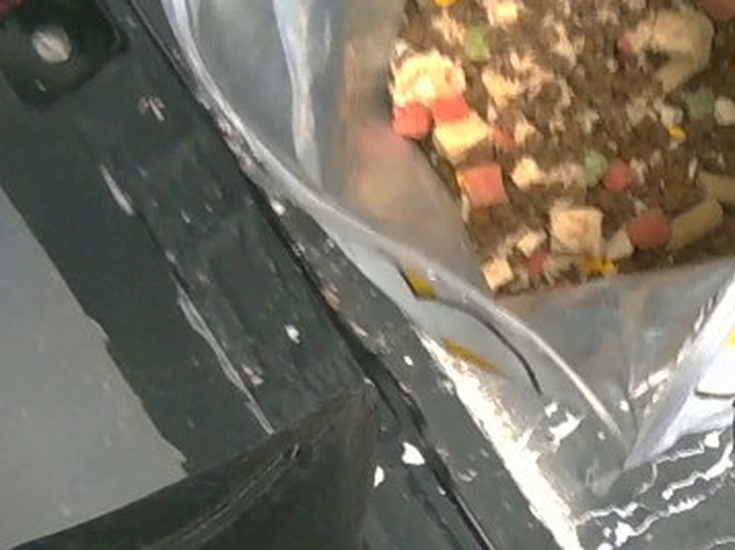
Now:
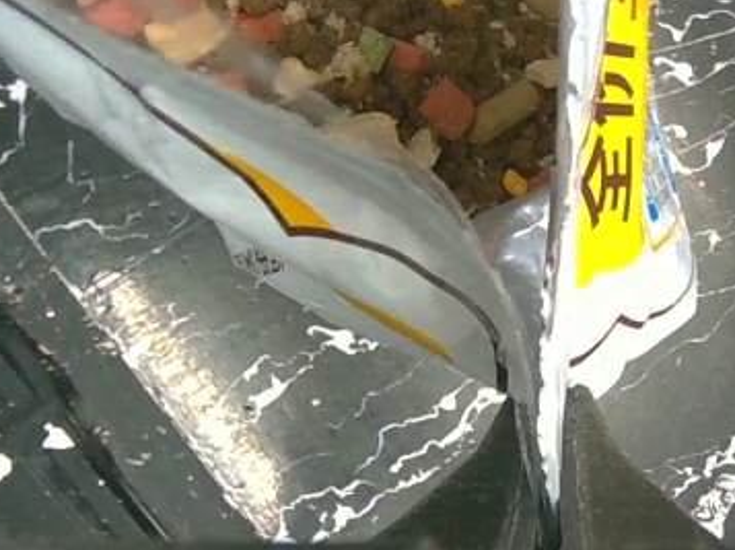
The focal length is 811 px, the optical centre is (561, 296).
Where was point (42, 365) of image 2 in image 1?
[403, 400]
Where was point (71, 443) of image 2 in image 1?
[422, 460]
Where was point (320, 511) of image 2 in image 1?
[604, 527]
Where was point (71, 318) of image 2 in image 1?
[422, 364]
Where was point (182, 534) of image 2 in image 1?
[497, 537]
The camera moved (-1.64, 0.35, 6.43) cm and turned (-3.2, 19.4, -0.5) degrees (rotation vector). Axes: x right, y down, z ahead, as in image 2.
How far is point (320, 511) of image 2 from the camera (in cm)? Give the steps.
In image 1: (604, 527)
Lens distortion: small
Corrected for the turn = (604, 527) rotated by (3.2, -19.4, 0.5) degrees = (322, 486)
Shift in y = 486 − 511 = -25 px
Pixels from centre = 486 − 296 = 190 px
Depth = (focal length × move down − pixels from centre × move ahead) ÷ shift = (811 × 0.35 − 190 × 6.43) ÷ (-25) = (283.85 − 1221.7) ÷ (-25) = -937.85 ÷ (-25) = 37.5 cm
